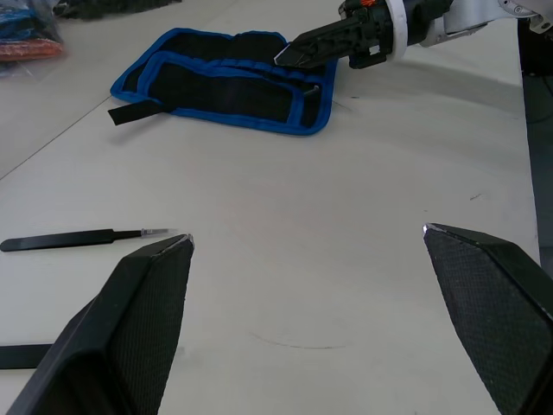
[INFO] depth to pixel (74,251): 22.3 cm.
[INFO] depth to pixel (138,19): 44.3 cm.
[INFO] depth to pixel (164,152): 28.5 cm.
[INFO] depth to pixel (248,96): 32.2 cm.
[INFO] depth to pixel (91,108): 31.8 cm.
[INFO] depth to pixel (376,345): 19.5 cm.
